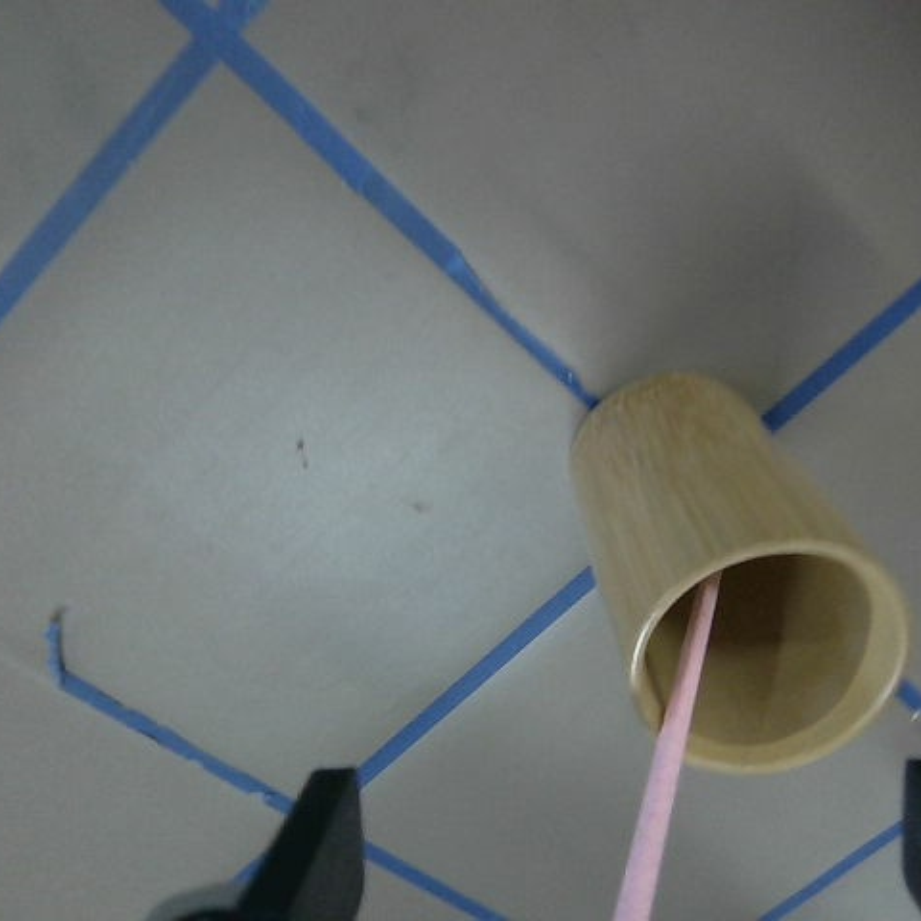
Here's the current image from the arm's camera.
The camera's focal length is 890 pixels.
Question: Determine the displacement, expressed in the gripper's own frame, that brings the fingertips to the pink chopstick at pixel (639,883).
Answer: 0.5 cm right, 3.8 cm down, 3.3 cm forward

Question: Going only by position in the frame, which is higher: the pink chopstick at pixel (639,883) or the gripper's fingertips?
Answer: The gripper's fingertips

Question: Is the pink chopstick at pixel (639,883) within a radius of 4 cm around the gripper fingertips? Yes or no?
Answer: No

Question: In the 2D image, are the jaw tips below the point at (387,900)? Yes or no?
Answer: No

